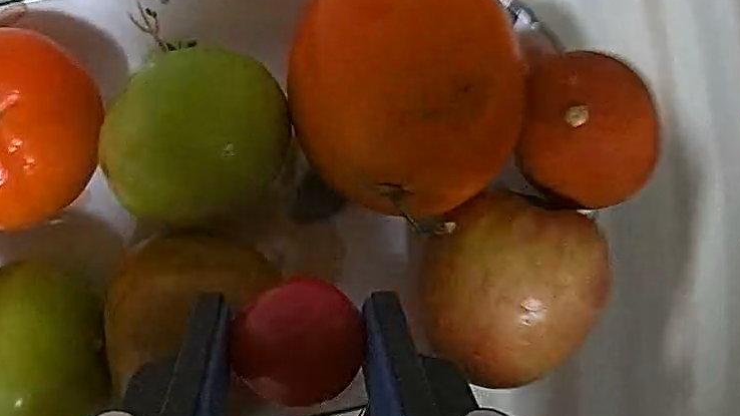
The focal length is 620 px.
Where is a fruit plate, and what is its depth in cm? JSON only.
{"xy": [48, 5], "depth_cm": 20.0}
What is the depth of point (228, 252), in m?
0.173
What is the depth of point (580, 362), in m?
0.247
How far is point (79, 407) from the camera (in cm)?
16.4
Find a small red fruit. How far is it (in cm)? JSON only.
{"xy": [296, 338], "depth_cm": 10.9}
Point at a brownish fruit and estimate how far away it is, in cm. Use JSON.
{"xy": [178, 286], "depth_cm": 15.9}
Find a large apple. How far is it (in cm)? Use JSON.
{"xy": [514, 291], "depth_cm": 16.5}
